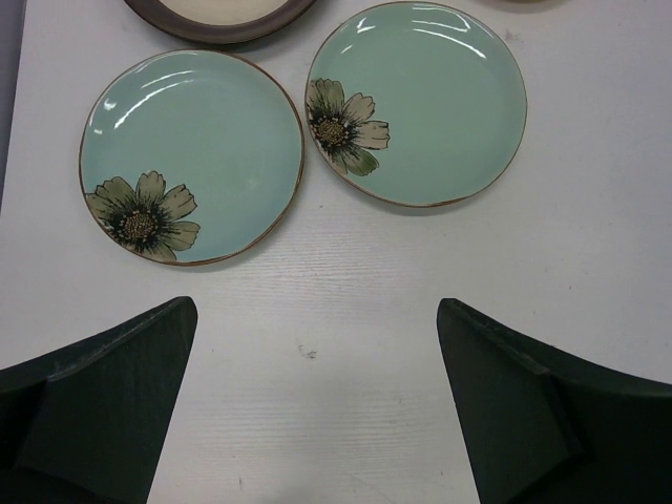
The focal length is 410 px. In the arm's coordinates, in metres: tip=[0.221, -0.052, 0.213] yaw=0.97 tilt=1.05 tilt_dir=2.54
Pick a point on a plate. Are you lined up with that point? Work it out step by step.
Plate: pixel (192, 151)
Where the gripper would land if lowered straight down: (324, 319)
Offset right in the image ≈ -0.120 m
Offset up in the image ≈ 0.149 m
Image right, in the arm's axes = (cos(yaw), sin(yaw)) = (cos(0.97), sin(0.97)) = (0.565, 0.825)
Image up, in the arm's axes = (-sin(yaw), cos(yaw)) = (-0.825, 0.565)
Move = offset right × image right + offset up × image up = -0.120 × (0.565, 0.825) + 0.149 × (-0.825, 0.565) = (-0.191, -0.015) m
Target = tip + move = (0.221, -0.052) + (-0.191, -0.015) = (0.030, -0.067) m
Distance to move = √((-0.191)² + (-0.015)²) = 0.192 m
Lined up (within 0.02 m)? 0.192 ≥ 0.02, so no
